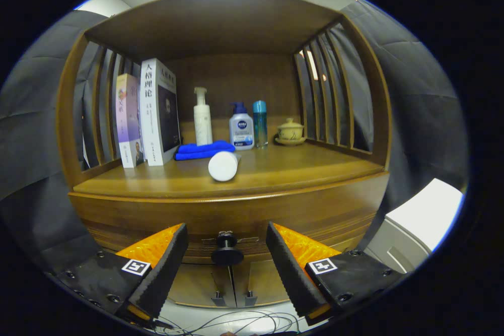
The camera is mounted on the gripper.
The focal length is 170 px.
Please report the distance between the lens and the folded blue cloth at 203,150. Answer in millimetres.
It's roughly 359 mm from the lens.

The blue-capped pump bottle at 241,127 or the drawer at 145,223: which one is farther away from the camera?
The blue-capped pump bottle is more distant.

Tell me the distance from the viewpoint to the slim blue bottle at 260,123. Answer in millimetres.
The depth is 415 mm.

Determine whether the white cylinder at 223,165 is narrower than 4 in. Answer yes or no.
Yes

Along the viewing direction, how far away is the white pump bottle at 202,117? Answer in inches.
Around 15.5 in.

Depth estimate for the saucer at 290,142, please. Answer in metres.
Close to 0.421 m.

